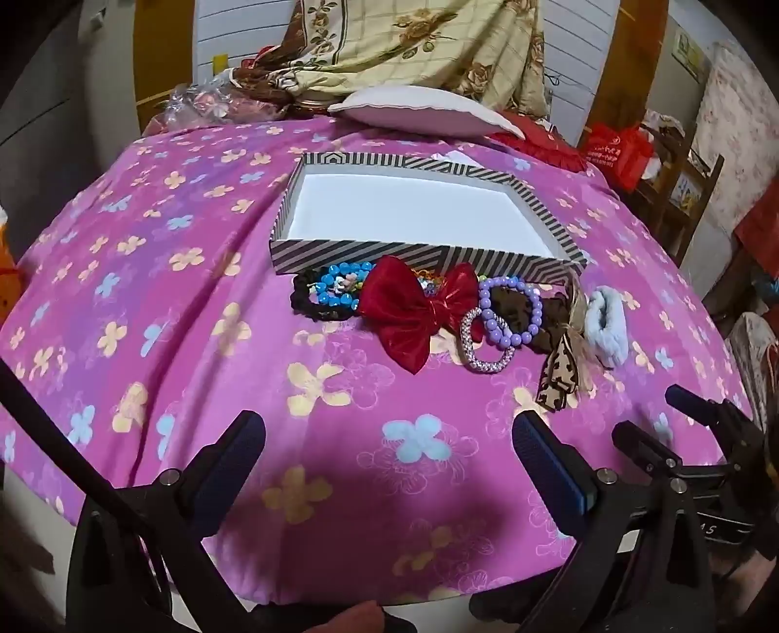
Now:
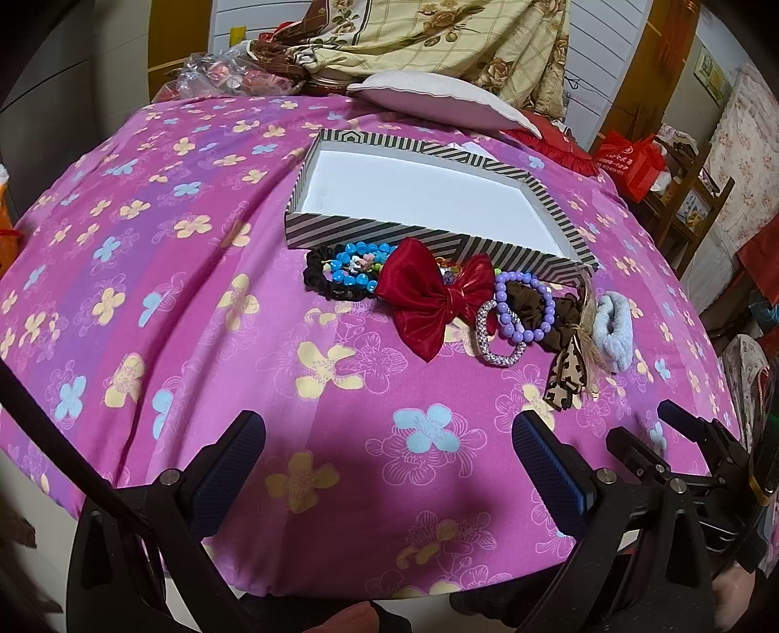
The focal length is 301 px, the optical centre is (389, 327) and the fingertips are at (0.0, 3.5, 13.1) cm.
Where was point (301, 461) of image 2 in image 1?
[294, 476]
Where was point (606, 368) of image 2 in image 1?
[601, 364]
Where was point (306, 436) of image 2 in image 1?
[298, 451]
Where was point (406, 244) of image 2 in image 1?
[384, 262]
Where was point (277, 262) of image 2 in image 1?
[266, 289]
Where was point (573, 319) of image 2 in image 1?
[563, 318]
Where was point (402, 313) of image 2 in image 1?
[385, 328]
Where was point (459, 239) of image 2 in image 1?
[440, 251]
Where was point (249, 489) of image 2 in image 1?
[247, 500]
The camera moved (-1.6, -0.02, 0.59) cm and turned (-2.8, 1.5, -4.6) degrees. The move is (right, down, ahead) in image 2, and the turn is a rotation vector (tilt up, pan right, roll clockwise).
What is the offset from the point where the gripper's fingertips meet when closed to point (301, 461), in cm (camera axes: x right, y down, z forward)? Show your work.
Match in image 1: (294, 476)
Lens distortion: too large to triangulate
Depth by eye: about 14.6 cm
Right of the camera: about -4.8 cm
Down from the camera: about 7.2 cm
From the fingertips = (right, down, depth) - fingertips = (-4.8, 7.2, 14.6) - (0.0, 3.5, 13.1) = (-4.8, 3.7, 1.5) cm
Would the fingertips close on that exact spot? no
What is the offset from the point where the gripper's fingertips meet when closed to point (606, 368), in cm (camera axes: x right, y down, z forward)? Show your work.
Match in image 1: (601, 364)
Lens distortion: too large to triangulate
Depth by eye: about 22.4 cm
Right of the camera: about 20.2 cm
Down from the camera: about 3.8 cm
From the fingertips = (right, down, depth) - fingertips = (20.2, 3.8, 22.4) - (0.0, 3.5, 13.1) = (20.2, 0.3, 9.3) cm
Would the fingertips close on that exact spot? no
